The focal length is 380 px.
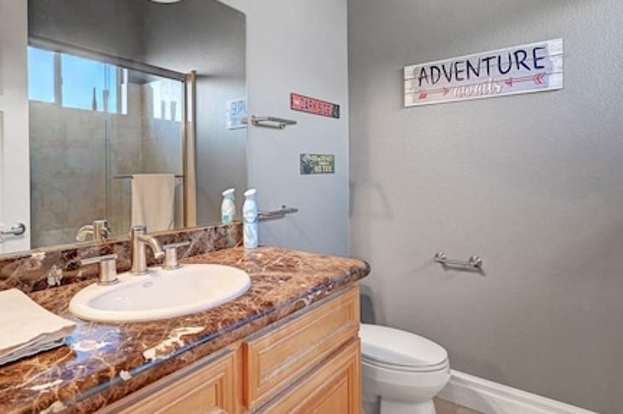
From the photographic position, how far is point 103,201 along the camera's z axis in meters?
1.14

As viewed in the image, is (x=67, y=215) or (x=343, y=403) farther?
(x=343, y=403)

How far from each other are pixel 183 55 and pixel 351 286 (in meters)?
1.05

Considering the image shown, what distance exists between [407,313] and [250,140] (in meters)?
1.31

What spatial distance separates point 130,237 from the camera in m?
1.18

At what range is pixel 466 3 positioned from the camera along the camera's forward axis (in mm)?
1940

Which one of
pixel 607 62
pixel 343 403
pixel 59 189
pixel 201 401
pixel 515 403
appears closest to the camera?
pixel 201 401

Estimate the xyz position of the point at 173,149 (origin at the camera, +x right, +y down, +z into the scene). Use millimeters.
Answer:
(-529, -222, 1385)

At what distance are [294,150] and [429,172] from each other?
0.73m

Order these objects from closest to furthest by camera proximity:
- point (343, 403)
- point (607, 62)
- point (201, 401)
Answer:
point (201, 401) → point (343, 403) → point (607, 62)

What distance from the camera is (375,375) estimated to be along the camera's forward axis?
171 cm

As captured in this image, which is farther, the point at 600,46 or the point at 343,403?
the point at 600,46

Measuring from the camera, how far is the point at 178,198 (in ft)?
4.61

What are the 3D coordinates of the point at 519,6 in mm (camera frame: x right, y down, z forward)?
(961, -944, 1832)

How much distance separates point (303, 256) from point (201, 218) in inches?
17.2

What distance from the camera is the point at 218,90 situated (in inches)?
59.9

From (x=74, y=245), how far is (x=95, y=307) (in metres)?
0.24

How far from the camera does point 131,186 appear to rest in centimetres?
122

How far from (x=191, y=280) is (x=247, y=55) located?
1016 mm

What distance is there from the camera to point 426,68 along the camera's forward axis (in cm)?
205

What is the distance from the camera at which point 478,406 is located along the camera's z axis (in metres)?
2.08

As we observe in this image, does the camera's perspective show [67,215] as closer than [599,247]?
Yes

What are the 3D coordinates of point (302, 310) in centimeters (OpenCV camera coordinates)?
(-3, 28, 108)
